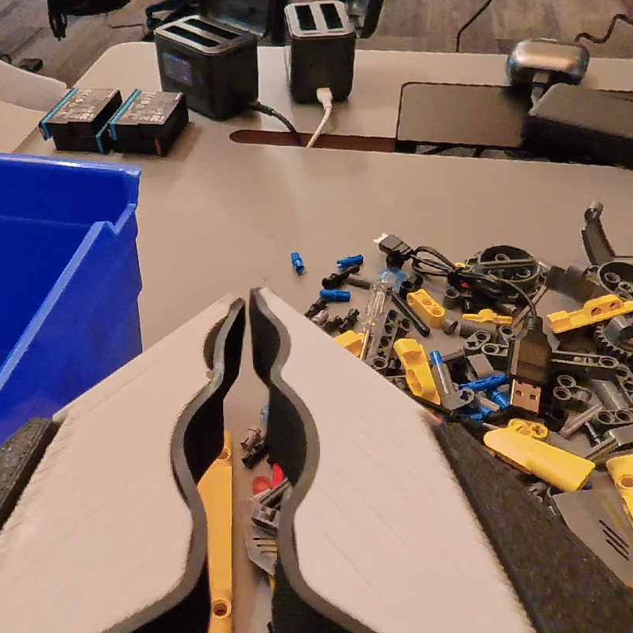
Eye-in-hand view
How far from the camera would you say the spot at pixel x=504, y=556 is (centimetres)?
7.7 cm
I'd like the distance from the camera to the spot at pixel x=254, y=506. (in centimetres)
22.9 cm
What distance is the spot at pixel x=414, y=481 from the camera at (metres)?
0.087 m
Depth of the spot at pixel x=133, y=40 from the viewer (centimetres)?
261.8 cm
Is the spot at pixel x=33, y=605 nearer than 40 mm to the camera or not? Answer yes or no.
no
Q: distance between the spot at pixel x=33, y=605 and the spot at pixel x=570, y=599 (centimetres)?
6.0 cm
